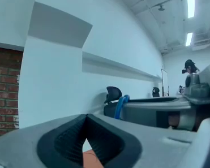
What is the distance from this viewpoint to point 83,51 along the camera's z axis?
67.2cm

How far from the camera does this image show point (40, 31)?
367 mm

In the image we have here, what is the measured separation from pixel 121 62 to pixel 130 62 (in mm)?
250

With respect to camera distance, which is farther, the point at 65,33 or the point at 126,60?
the point at 126,60

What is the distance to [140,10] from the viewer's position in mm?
1712

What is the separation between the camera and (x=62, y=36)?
18.58 inches

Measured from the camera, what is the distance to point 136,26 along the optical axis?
1.77 meters

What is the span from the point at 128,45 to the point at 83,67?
0.87m

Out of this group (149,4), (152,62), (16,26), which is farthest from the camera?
(152,62)

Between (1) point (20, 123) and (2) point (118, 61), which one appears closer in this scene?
(1) point (20, 123)

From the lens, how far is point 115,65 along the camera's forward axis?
3.942 ft

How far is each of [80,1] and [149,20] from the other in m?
2.56

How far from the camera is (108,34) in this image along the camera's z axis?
0.95m

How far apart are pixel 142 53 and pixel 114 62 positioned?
42.79 inches

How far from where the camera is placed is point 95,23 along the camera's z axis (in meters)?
0.81

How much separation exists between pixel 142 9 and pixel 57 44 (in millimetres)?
2396

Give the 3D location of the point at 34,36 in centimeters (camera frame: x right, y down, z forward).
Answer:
(-43.1, -29.3, 36.3)

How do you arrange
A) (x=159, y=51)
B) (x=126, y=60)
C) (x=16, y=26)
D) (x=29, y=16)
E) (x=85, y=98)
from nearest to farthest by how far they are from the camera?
1. (x=16, y=26)
2. (x=29, y=16)
3. (x=85, y=98)
4. (x=126, y=60)
5. (x=159, y=51)

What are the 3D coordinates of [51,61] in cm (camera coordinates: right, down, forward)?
(-33.8, -14.1, 45.6)

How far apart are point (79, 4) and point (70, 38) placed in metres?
0.27

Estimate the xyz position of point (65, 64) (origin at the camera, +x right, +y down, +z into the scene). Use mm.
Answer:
(-266, -135, 531)

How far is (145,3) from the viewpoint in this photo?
1476 mm

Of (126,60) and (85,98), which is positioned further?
(126,60)
